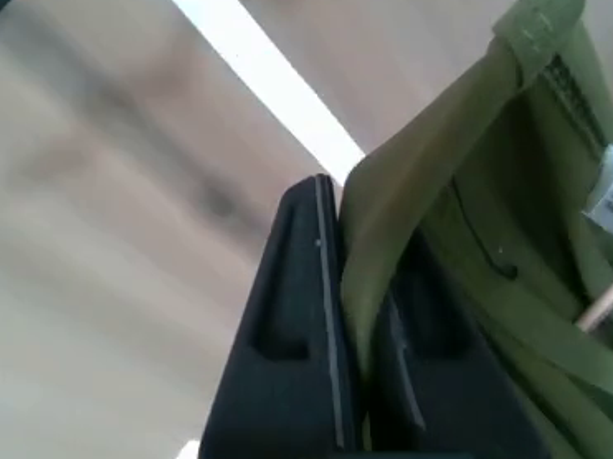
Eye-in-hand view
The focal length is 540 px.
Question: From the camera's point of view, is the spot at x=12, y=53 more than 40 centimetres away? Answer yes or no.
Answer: Yes

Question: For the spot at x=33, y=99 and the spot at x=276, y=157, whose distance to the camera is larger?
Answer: The spot at x=276, y=157

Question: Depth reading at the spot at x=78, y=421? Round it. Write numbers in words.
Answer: One hundred seventeen centimetres

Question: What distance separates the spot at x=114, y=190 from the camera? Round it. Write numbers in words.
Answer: Eighty-three centimetres

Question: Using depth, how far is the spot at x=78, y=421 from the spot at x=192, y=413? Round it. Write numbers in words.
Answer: Twenty-six centimetres

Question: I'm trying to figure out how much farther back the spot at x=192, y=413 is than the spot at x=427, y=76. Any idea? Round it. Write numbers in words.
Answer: Forty-one centimetres

